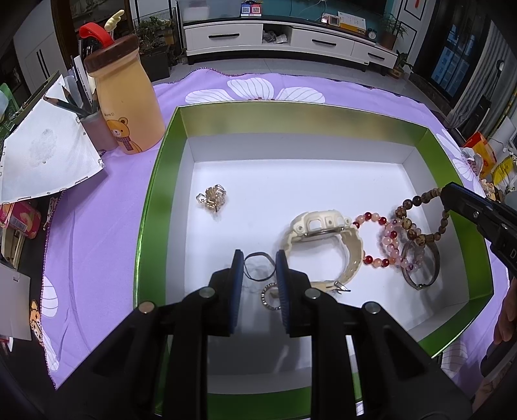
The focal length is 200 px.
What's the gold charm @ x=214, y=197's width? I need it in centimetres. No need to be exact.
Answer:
Roughly 2 centimetres.
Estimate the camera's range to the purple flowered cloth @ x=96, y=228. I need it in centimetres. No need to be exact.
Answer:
Roughly 16 centimetres.
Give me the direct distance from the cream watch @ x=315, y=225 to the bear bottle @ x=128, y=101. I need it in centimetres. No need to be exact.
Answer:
Roughly 21 centimetres.
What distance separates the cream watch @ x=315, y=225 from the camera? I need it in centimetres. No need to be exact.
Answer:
Roughly 13 centimetres.
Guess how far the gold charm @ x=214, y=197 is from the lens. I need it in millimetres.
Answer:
Roughly 165 millimetres.
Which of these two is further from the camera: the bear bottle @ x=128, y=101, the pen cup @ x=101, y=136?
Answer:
The pen cup.
